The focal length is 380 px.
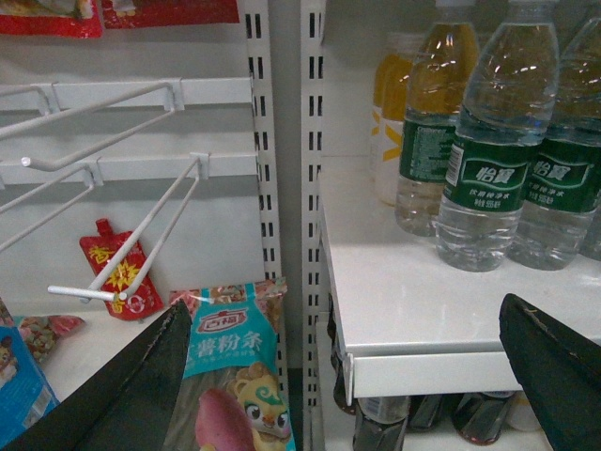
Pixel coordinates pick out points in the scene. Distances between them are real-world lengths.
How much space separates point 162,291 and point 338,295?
434 mm

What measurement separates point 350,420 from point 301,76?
48.1 centimetres

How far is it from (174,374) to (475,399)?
48.1cm

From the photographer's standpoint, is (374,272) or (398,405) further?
(398,405)

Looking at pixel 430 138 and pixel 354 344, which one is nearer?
pixel 354 344

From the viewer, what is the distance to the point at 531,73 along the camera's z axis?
0.26 meters

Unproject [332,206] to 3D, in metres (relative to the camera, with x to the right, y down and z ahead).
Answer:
(0.027, -0.036, 0.459)

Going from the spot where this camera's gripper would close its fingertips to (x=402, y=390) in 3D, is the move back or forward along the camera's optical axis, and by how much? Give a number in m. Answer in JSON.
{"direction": "forward", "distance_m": 0.165}

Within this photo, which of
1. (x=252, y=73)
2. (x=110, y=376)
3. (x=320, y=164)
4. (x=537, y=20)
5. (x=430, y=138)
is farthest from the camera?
(x=320, y=164)

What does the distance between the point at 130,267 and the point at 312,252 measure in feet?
0.97

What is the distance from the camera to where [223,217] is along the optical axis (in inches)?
23.33

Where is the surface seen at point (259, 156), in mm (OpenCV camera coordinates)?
(-74, -117, 552)

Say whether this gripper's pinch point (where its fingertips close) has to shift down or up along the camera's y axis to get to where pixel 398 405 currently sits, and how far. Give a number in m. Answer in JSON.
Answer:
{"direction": "down", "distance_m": 0.162}

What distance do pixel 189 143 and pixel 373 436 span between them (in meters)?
0.44

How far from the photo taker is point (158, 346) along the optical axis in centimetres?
8.1

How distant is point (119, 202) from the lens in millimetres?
559

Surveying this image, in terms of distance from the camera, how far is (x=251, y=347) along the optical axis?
1.685 ft

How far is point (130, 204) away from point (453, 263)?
0.46m

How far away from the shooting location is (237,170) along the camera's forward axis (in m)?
0.52

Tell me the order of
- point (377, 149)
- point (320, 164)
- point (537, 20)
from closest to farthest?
point (537, 20), point (377, 149), point (320, 164)

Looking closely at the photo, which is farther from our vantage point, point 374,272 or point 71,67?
point 71,67

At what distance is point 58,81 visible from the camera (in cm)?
45.9

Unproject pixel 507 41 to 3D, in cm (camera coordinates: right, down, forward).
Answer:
(13.9, -13.7, 26.3)

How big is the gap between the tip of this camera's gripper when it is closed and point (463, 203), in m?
0.25

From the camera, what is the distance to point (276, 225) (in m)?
0.62

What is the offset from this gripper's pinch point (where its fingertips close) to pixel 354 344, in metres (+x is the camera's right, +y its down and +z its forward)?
(0.023, 0.054, 0.168)

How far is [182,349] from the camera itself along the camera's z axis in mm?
94
